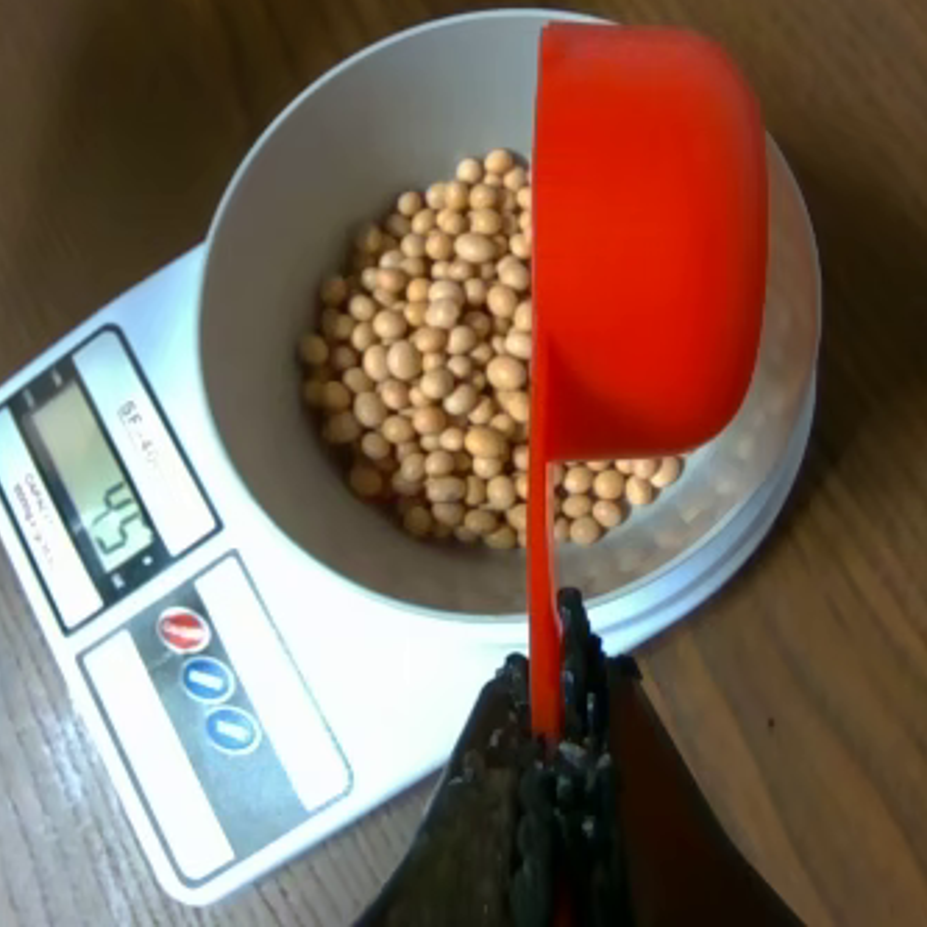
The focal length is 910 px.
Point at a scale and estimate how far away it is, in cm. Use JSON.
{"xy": [218, 644], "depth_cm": 23.1}
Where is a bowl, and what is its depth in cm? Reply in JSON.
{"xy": [421, 104], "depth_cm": 19.4}
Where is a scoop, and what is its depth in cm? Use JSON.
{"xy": [650, 243], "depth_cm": 10.0}
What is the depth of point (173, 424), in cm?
24.0
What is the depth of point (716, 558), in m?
0.203
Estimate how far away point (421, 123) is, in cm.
19.9
